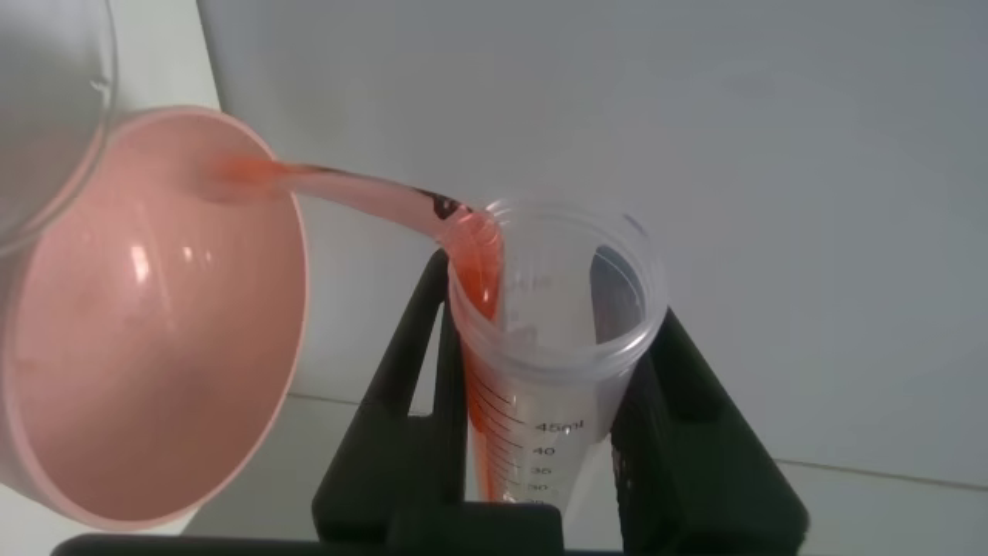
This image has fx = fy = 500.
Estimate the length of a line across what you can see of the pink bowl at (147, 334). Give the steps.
Real span ~ 14.1 cm
Edges: (84, 523), (233, 119)
Span in pixels = sqrt((233 - 84)**2 + (523 - 119)**2) = 431 px
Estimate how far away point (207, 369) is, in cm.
23.5
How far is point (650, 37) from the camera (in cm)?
23.7
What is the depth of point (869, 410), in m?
0.32
